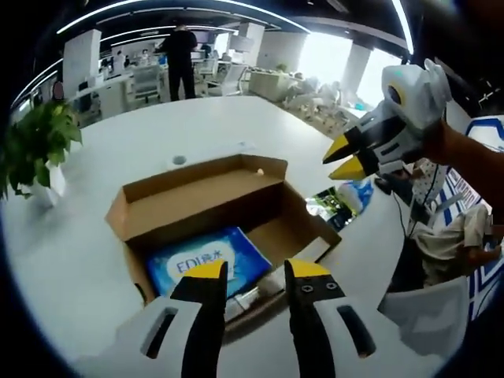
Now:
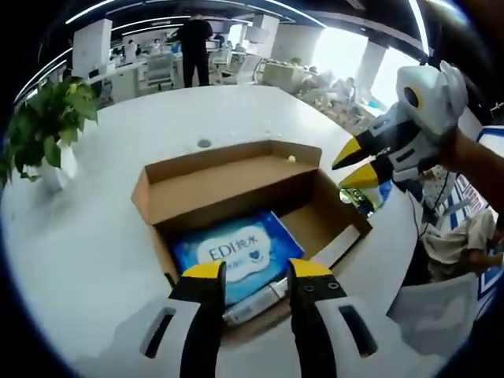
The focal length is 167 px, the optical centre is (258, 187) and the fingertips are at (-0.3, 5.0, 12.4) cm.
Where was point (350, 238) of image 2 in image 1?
[318, 250]
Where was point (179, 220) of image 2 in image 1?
[150, 236]
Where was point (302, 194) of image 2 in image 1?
[269, 207]
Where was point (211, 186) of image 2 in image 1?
[183, 202]
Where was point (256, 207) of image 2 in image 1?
[223, 222]
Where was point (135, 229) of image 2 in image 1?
[111, 246]
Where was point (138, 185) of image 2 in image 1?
[115, 205]
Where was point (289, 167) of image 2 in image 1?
[257, 180]
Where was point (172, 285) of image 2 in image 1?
[143, 296]
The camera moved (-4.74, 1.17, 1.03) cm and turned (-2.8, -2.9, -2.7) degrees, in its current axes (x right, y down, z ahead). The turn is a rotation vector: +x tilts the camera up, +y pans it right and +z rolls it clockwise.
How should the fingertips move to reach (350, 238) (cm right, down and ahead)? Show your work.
Match in image 1: (318, 250)
Lens distortion: too large to triangulate
Depth ~ 23.4 cm
Right of the camera ~ 15.1 cm
Down from the camera ~ 8.3 cm
Offset = (right, down, depth) - fingertips = (15.1, 8.3, 23.4) - (-0.3, 5.0, 12.4) = (15.4, 3.3, 11.0) cm
Between the fingers? no
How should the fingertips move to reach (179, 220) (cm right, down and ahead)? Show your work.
Match in image 1: (150, 236)
Lens distortion: too large to triangulate
Depth ~ 18.7 cm
Right of the camera ~ -9.7 cm
Down from the camera ~ 4.0 cm
Offset = (right, down, depth) - fingertips = (-9.7, 4.0, 18.7) - (-0.3, 5.0, 12.4) = (-9.4, -1.0, 6.3) cm
Between the fingers? no
